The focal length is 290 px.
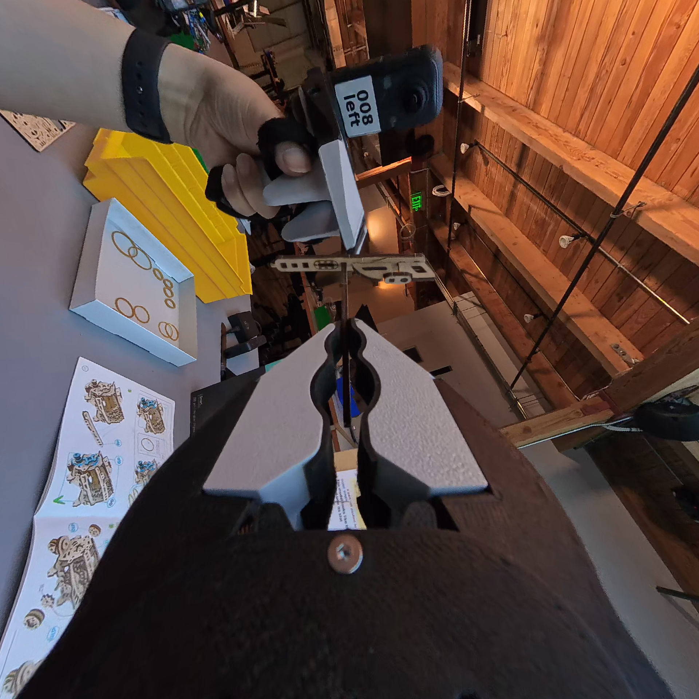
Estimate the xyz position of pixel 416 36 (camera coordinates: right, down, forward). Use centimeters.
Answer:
(87.8, -409.2, 383.6)

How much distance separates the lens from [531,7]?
8.677 ft

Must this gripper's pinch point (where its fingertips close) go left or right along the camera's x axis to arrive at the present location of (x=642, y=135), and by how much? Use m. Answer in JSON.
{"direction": "right", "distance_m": 2.144}

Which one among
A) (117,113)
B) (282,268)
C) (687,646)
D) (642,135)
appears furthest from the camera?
(687,646)

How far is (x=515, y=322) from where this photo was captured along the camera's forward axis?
4509 mm

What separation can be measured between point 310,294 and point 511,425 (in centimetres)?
215.5

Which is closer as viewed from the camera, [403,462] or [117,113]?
[403,462]

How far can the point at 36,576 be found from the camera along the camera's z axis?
0.708ft

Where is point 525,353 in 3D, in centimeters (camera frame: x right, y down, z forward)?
(254.2, 6.0, 423.6)

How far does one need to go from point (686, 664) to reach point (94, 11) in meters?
4.927

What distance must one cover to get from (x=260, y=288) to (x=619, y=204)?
352.9 centimetres

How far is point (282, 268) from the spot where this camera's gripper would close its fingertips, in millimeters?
47

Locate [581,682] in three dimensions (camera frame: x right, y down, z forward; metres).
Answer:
(0.030, 0.043, 0.038)

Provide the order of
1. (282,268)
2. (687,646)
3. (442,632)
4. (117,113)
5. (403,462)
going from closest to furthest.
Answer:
(442,632) → (403,462) → (282,268) → (117,113) → (687,646)

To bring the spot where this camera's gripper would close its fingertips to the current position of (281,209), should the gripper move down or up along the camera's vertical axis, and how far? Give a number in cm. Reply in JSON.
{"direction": "up", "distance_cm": 10.3}

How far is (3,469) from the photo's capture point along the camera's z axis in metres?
0.222

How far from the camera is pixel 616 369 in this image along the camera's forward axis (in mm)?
2675

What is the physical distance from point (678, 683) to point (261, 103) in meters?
4.801

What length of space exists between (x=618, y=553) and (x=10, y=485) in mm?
4591

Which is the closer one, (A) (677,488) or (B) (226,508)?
(B) (226,508)

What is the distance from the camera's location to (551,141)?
105.18 inches

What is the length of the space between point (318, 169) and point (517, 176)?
4258 millimetres

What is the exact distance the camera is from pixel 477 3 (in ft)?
9.308

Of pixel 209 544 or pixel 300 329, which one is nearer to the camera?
pixel 209 544

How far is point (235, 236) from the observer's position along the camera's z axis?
0.717 m

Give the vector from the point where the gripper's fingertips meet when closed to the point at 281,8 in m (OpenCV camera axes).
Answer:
(-1.118, -5.601, 4.681)

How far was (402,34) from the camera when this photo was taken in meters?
3.812
